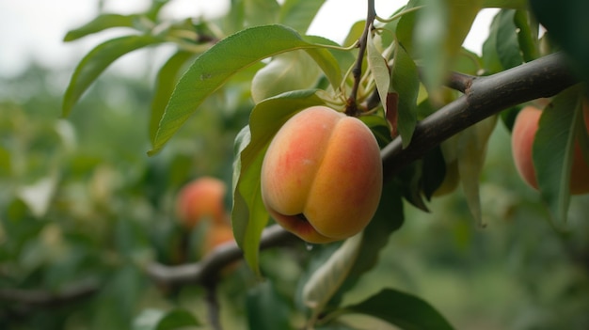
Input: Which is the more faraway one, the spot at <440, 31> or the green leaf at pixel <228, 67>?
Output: I'd go with the green leaf at pixel <228, 67>.
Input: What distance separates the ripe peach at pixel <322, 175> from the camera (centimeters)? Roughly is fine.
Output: The depth is 47 cm.
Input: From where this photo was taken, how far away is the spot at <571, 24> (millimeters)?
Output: 342 mm from the camera.
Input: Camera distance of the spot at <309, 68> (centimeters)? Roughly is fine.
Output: The camera is 56 cm from the spot at <309, 68>.
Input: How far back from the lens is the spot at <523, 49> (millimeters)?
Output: The depth is 536 mm.
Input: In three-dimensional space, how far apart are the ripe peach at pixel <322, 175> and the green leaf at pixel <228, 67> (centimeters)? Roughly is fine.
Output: I get 8 cm.
